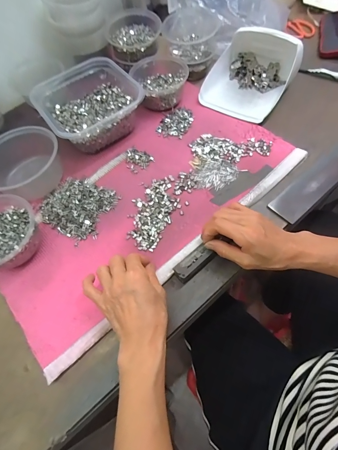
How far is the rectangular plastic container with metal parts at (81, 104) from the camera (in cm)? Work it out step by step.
Edge pixels: (50, 129), (135, 80)
Real size ≈ 18.8 cm
Size in the image = √((135 − 50)² + (129 − 80)²) = 98 px
Focal length ≈ 260 px
Depth = focal length × real size / size in the image = 260 × 18.8 / 98 = 49.9 cm
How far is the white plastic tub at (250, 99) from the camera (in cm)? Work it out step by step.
Edge pixels: (280, 31), (226, 114)
Real size ≈ 19.8 cm
Size in the image = √((280 − 226)² + (114 − 31)²) = 99 px
Depth = focal length × real size / size in the image = 260 × 19.8 / 99 = 52.0 cm
